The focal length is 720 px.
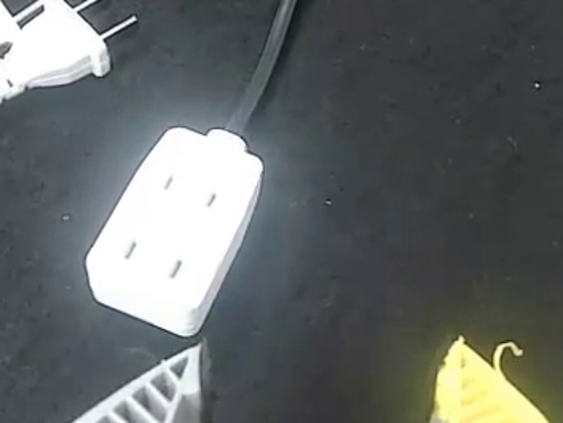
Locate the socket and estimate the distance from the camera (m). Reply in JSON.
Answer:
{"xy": [173, 229], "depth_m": 0.176}

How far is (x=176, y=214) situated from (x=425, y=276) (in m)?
0.072

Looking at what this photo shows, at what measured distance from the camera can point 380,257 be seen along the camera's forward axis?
203mm

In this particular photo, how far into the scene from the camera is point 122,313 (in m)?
0.185

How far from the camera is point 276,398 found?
180 millimetres

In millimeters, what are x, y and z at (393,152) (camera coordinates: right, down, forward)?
(34, -18, 221)

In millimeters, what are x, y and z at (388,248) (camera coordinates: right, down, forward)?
(30, 10, 205)

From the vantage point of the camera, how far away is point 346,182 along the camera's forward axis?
21.4cm

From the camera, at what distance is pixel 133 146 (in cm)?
21.0

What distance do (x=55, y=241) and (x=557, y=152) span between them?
0.499ft

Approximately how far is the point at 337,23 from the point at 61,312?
0.423 ft

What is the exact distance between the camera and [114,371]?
0.178 m

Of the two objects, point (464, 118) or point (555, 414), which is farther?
point (464, 118)

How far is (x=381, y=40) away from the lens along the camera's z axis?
242mm

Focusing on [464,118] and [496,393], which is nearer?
[496,393]

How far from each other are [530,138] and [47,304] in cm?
15.2

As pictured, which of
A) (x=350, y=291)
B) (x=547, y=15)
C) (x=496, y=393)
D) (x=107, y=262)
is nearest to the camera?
(x=496, y=393)

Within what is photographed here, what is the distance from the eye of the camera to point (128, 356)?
0.180 m
